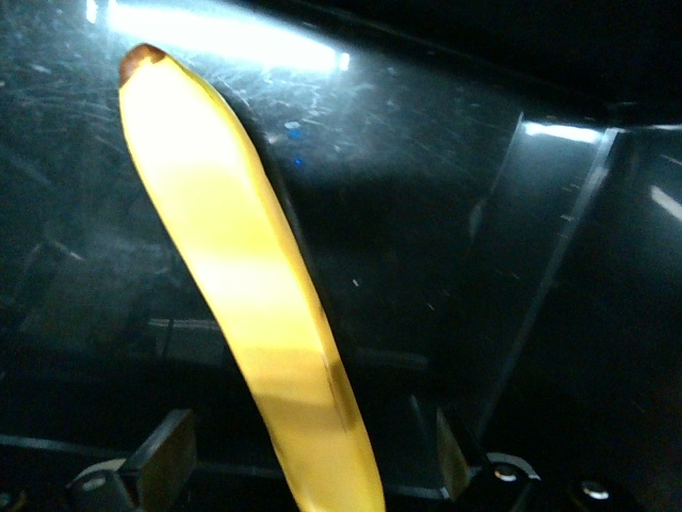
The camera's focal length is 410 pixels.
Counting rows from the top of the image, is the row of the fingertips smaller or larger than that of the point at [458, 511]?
smaller
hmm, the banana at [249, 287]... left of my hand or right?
left
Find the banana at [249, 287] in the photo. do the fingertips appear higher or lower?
lower
